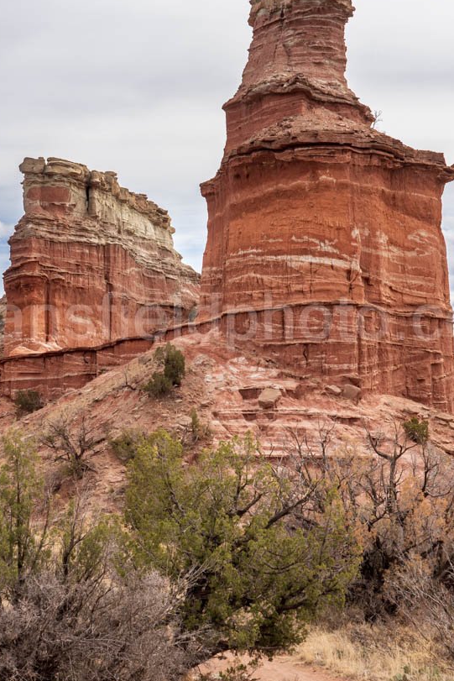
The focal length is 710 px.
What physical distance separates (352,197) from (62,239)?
2631cm

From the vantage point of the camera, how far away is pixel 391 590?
12582 millimetres

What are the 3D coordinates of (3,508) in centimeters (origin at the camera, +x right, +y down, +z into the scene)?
(-244, 183, 778)

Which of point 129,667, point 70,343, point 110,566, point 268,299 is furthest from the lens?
point 70,343

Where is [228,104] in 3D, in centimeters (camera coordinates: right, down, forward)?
(7, -1063, 3188)

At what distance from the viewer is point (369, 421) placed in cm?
2359

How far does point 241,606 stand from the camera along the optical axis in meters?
8.43

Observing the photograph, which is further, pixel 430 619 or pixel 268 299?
pixel 268 299

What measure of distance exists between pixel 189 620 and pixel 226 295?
20.0 m

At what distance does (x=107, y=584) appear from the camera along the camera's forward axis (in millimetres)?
10135

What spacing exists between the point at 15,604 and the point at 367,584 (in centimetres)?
797

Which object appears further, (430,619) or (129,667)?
(430,619)

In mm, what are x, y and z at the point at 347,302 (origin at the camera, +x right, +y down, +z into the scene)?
(4238, -1351, 25414)

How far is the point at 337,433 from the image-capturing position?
22301 millimetres

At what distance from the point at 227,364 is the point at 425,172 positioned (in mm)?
11566

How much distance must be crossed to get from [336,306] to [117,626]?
19510 mm

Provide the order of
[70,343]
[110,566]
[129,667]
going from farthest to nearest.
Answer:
[70,343]
[110,566]
[129,667]

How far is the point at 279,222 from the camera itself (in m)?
26.8

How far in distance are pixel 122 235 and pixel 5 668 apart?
4807 centimetres

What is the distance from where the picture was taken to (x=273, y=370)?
25.0 m

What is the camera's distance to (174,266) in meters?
58.8

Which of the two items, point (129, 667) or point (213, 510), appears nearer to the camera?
point (129, 667)

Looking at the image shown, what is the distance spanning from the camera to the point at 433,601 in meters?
11.7
